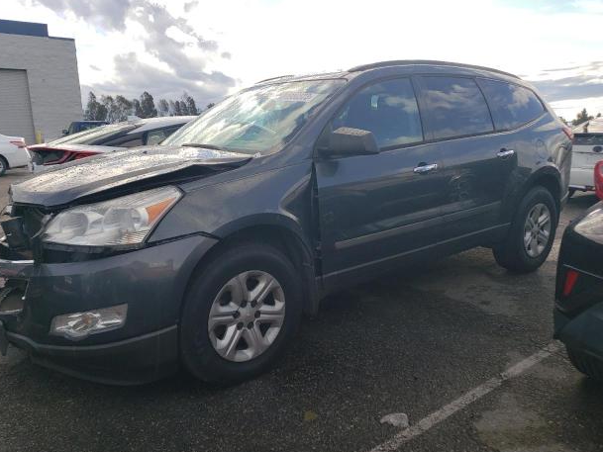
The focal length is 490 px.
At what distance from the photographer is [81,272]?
2.26 m

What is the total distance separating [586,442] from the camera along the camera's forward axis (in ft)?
7.33

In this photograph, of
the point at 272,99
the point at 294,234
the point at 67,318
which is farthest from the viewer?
the point at 272,99

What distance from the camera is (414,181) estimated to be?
3474 millimetres

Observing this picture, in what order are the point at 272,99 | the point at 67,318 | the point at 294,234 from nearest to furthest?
the point at 67,318 → the point at 294,234 → the point at 272,99

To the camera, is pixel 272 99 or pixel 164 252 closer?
pixel 164 252

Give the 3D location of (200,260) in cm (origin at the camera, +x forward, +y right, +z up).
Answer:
(251, -52, -18)

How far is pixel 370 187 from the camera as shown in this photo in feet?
10.6

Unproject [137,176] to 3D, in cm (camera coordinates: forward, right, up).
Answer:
(257, -87, 26)

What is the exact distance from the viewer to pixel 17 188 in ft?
9.22

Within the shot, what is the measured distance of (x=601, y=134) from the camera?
24.5ft

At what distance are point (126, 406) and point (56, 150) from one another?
4.90m

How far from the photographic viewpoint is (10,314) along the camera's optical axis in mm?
2446

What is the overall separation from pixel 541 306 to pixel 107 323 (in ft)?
10.7

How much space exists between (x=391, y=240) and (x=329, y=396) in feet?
4.06

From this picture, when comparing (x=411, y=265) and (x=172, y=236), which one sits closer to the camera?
(x=172, y=236)

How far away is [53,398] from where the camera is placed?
8.78ft

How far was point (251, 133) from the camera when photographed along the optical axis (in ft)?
11.1

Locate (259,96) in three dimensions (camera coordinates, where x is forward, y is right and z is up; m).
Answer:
(3.86, -0.33, 1.03)

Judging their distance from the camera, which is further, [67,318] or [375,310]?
[375,310]

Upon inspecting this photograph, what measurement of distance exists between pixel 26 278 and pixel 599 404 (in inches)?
118

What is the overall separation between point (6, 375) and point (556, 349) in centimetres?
343

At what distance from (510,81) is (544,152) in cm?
75
